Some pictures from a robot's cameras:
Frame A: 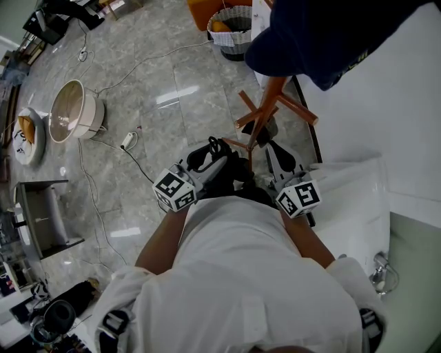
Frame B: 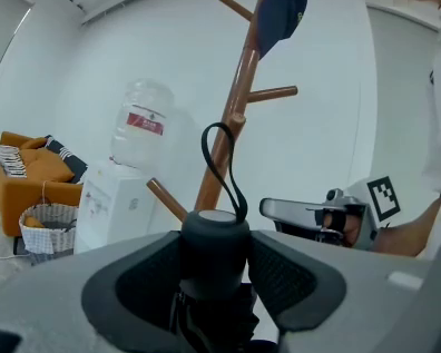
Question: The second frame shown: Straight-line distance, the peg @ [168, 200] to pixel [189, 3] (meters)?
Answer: 1.835 metres

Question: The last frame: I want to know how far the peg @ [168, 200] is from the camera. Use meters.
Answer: 0.241 metres

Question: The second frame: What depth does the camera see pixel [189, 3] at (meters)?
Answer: 1.052 metres

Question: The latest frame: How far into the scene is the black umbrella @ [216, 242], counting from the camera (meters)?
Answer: 0.101 metres

